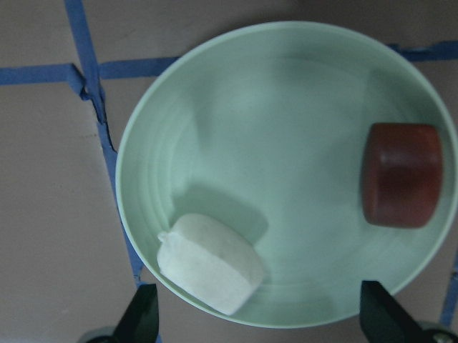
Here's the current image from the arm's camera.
Operator: For a straight-on approach to the reddish-brown puck-shaped bun seen at 401,176, what lateral and vertical repositioning does the gripper need first, in cm? Roughly is fine.
Robot: 7 cm right and 5 cm up, roughly.
Operator: Does the pale green plate seen at 285,86 lie left or right of the jaws?
Robot: The answer is right.
Operator: aim check on the white pillow-shaped bun seen at 210,262, tolerance 4 cm
Robot: yes
Operator: Along the approach direction, how far must the gripper still advance to reach the white pillow-shaped bun seen at 210,262, in cm? Roughly is fine.
Robot: About 3 cm, forward only.
Operator: For the pale green plate seen at 285,86, give the up-or-down offset from the gripper's boresight in the wrist image. Report lengths in cm. Roughly is fine.
Robot: 10 cm up in the wrist view.
